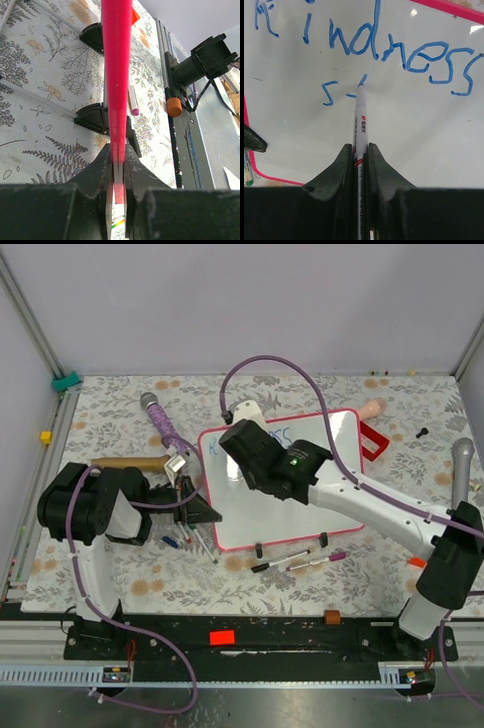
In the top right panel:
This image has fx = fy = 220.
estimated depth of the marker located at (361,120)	139 mm
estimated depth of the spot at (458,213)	31 mm
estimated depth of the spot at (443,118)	204 mm
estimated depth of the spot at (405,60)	167 mm
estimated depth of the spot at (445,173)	261 mm
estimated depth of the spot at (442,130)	214 mm
